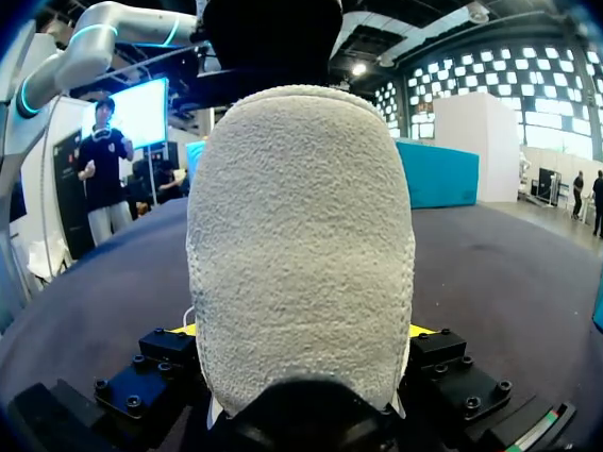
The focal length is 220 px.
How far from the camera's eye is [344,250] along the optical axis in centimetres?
5.4

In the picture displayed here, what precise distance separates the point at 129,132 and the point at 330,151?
2.261 metres

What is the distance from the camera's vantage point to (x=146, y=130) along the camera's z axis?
59.26 inches

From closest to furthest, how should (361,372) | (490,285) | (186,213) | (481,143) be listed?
(361,372)
(490,285)
(186,213)
(481,143)

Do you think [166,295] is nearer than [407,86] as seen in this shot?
Yes

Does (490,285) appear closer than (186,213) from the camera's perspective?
Yes

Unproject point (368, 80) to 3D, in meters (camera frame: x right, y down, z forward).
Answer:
(2.039, -4.540, 5.651)

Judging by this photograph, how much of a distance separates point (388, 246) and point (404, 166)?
0.406 m

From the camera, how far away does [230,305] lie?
0.054 m

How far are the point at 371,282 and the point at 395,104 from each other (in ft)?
23.812

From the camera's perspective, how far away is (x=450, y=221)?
341mm

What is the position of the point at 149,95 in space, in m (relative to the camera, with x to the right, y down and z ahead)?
(-1.361, -1.199, 1.410)

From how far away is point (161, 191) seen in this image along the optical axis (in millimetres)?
2860

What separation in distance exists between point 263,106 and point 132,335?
0.181 metres

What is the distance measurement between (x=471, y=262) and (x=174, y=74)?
6185mm

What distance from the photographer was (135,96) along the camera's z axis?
1363mm

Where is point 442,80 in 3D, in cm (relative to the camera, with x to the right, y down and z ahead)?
(348.7, -370.8, 387.1)

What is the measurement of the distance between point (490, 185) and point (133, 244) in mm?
5333

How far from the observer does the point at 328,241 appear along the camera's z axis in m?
0.054

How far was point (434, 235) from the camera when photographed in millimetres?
285

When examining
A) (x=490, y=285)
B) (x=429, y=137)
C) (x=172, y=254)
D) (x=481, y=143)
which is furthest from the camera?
(x=429, y=137)

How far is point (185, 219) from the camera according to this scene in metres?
0.467
